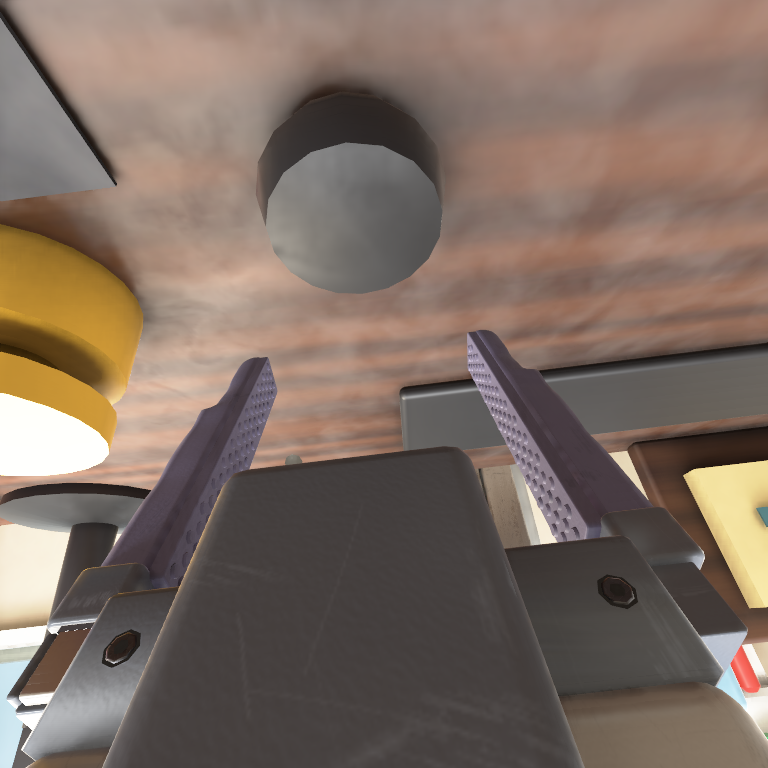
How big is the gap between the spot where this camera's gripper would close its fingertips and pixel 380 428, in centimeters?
24.3

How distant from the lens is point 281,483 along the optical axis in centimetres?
4.8

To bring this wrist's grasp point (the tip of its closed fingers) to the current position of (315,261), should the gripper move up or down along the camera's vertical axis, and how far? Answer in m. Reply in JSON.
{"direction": "up", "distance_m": 0.041}

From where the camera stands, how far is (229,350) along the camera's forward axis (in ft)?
0.902

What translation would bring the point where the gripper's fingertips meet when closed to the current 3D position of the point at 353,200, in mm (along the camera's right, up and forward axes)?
(-5, 57, -24)

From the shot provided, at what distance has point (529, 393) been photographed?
11.7 cm

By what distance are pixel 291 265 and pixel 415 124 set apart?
0.072 meters

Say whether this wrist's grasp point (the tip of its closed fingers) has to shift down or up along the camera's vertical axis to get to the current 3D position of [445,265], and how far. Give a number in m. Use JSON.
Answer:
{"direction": "up", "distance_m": 0.058}

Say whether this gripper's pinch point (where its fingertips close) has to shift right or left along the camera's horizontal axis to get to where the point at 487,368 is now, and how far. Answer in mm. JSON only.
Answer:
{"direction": "right", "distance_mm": 41}

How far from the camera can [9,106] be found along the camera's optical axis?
0.459ft

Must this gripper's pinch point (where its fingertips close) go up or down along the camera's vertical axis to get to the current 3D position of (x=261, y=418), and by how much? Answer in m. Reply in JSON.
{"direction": "down", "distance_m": 0.021}

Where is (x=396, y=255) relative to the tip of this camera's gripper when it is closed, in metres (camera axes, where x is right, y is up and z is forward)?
(0.011, 0.044, 0.000)

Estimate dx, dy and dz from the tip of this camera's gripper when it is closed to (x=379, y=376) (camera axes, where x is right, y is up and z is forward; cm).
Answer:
(0.2, -0.3, 15.4)

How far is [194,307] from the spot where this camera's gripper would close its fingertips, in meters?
0.131

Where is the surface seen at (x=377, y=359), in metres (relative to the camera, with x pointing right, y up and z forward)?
(-0.005, 0.018, 0.301)

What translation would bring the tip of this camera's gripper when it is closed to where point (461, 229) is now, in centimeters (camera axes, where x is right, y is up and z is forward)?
(4.6, 7.1, 4.0)

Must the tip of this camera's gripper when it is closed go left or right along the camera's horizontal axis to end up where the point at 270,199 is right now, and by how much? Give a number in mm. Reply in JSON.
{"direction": "left", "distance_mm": 35}

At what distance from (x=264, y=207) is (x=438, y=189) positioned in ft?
0.219

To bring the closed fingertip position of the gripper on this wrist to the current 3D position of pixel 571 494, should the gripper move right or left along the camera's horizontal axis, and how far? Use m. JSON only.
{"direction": "right", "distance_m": 0.045}

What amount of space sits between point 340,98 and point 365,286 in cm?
7.1
